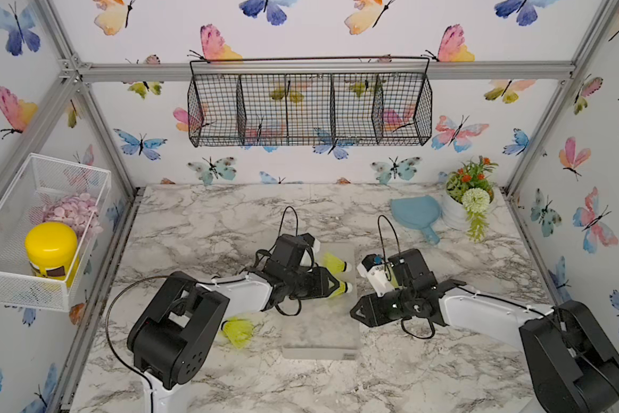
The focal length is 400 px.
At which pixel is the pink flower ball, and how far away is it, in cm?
(80, 211), 70.5 cm
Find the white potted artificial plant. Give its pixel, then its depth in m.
(470, 191), 1.019 m
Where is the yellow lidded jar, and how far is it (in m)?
(51, 248), 0.641 m
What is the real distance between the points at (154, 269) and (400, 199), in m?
0.735
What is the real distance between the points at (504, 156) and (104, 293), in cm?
117.4
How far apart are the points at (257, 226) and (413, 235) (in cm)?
44.1
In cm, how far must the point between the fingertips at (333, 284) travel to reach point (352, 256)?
9.7
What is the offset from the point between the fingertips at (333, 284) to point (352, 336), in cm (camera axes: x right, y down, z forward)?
4.1, 11.6, -2.9
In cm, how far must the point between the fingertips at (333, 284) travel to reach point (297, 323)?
12.7
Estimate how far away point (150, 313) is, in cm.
53.9
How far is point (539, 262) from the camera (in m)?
1.126
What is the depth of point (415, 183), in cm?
125.3
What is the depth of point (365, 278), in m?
0.868
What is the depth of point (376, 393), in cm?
85.7
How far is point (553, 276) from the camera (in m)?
1.084
